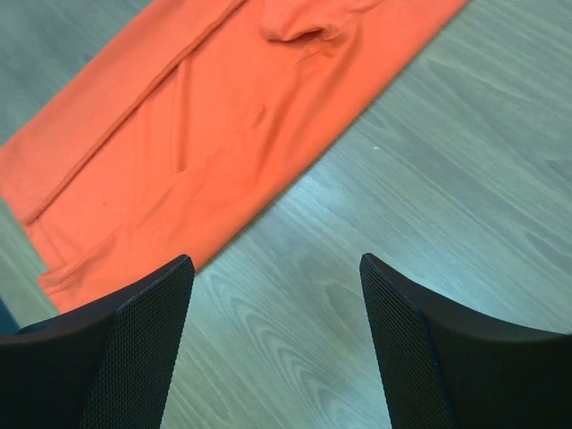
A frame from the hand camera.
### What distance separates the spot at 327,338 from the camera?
Looks like 29.6 cm.

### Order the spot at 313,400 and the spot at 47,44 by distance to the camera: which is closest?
The spot at 313,400 sits closer.

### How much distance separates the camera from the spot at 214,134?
34.4 cm or so.

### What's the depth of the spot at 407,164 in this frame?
That's 30.5 cm.

